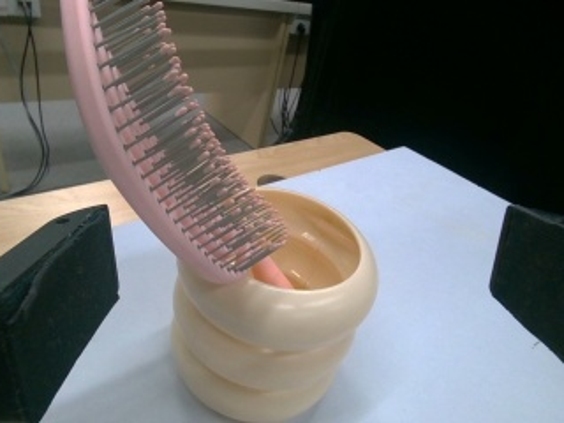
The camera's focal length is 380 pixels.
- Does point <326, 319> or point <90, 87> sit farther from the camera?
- point <326, 319>
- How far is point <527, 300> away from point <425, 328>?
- 23.1 cm
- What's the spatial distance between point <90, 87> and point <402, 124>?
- 124.5 cm
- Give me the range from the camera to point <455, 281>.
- 35.6 cm
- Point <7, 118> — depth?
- 175.3 cm
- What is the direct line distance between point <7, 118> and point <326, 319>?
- 212.9 cm
